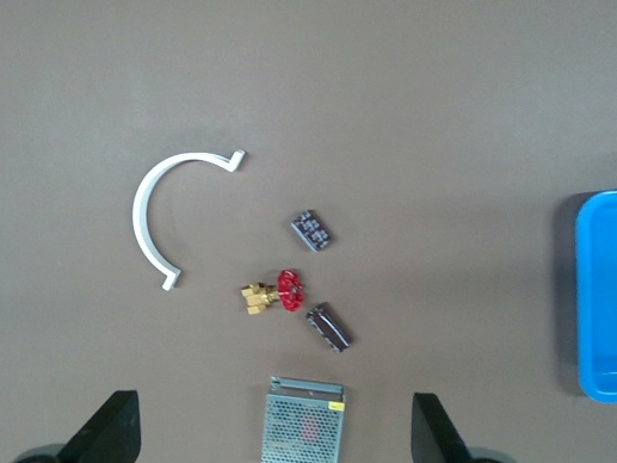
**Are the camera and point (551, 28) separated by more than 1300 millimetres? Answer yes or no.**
No

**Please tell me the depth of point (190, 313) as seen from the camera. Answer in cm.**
61.1 centimetres.

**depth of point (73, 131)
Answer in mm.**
The camera is 586 millimetres from point (73, 131).

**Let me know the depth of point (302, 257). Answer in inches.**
That's 23.4 inches.

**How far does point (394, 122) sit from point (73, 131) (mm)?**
My estimate is 404 millimetres.

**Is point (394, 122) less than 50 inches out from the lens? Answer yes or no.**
Yes

